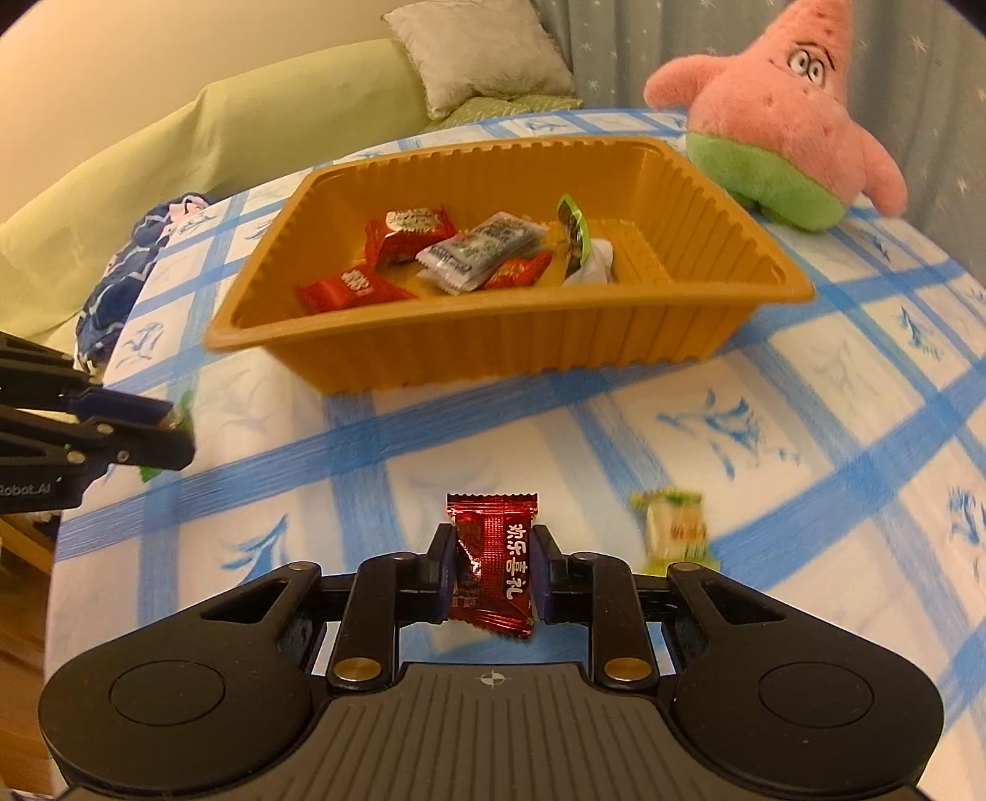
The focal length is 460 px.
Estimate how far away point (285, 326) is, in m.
0.165
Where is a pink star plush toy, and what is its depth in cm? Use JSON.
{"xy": [771, 132], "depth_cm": 24.8}
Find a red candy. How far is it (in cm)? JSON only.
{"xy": [491, 596], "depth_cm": 13.5}
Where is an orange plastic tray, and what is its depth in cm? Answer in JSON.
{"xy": [693, 262], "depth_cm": 24.7}
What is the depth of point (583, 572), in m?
0.095
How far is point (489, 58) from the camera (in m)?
0.914
